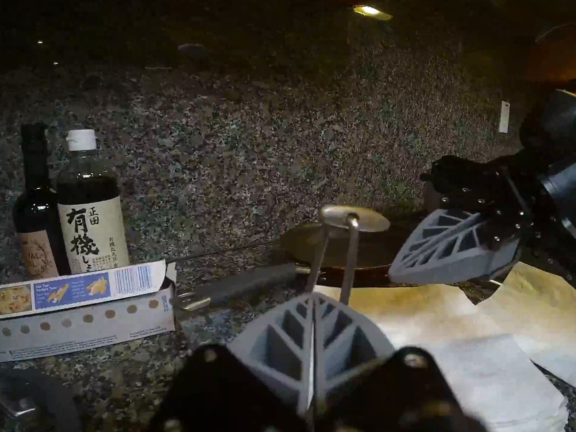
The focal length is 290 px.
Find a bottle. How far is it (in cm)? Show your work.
Pixel: (88, 192)
Endpoints: (57, 204), (119, 195)
Size in pixels = sqrt((119 - 57)^2 + (204 - 195)^2) = 63 px
Actual size ≈ 6.5 cm
Depth = focal length * actual size / size in pixels = 290 * 6.5 / 63 = 29.9 cm
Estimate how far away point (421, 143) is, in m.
0.746
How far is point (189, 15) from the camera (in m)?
0.383
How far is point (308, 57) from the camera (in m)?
0.509
